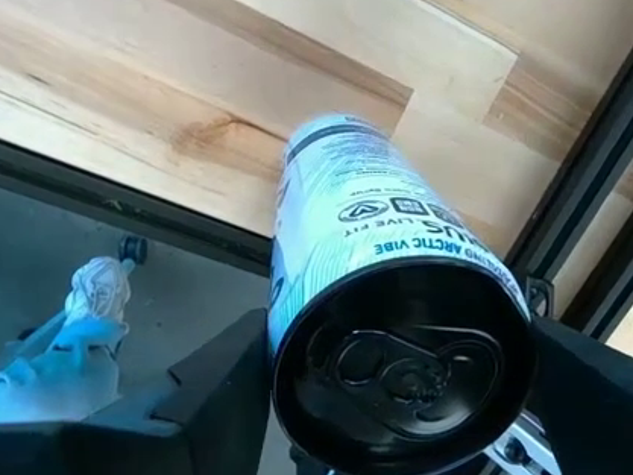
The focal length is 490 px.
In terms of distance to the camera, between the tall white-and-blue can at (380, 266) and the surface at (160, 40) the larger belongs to the surface at (160, 40).
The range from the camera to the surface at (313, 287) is 9 centimetres.
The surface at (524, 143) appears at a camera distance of 24 centimetres.
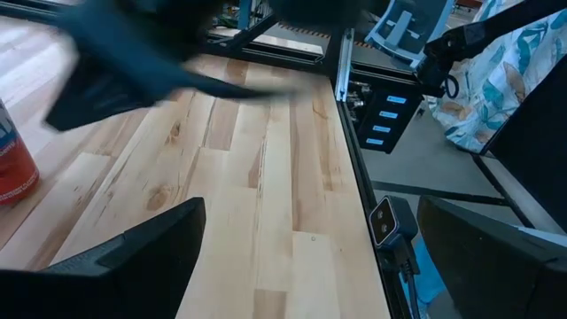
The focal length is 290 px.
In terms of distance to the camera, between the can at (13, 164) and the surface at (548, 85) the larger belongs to the surface at (548, 85).
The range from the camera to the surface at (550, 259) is 6 centimetres.
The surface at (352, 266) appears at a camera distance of 31 centimetres.
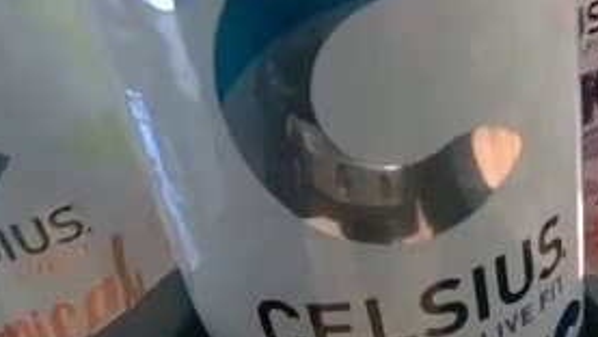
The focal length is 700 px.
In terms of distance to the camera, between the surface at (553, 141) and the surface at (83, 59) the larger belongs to the surface at (83, 59).
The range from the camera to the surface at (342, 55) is 6 centimetres.
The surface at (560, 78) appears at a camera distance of 7 centimetres.
